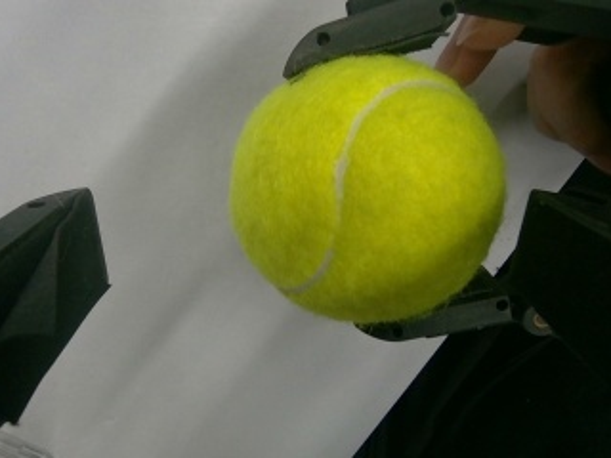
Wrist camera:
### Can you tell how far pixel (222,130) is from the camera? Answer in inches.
~6.7 inches.

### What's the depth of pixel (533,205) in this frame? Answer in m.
~0.082 metres.

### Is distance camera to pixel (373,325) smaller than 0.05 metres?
No.

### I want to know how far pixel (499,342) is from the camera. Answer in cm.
~25.3 centimetres.

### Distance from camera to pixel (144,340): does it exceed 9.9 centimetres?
Yes.

